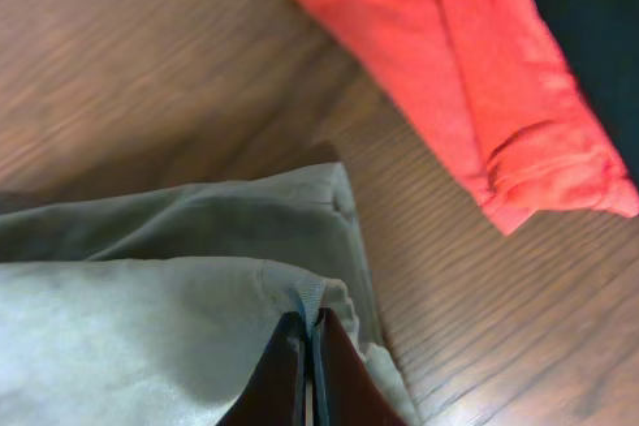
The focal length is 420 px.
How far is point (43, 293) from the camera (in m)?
0.208
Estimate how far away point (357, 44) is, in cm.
22.4
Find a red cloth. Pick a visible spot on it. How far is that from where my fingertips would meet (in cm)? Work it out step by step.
Where the fingertips would meet: pixel (305, 345), depth ≈ 9.5 cm
Red cloth: pixel (432, 17), depth ≈ 21.7 cm
Forward = object depth - fingertip depth = 21.7 - 9.5 = 12.2 cm
Right of the fingertips ≈ 6.6 cm
Down from the fingertips ≈ -12.4 cm
Straight-line distance = √(forward² + right² + down²) = √(12.2² + 6.6² + (-12.4)²) = 18.6 cm
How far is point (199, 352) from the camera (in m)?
0.198
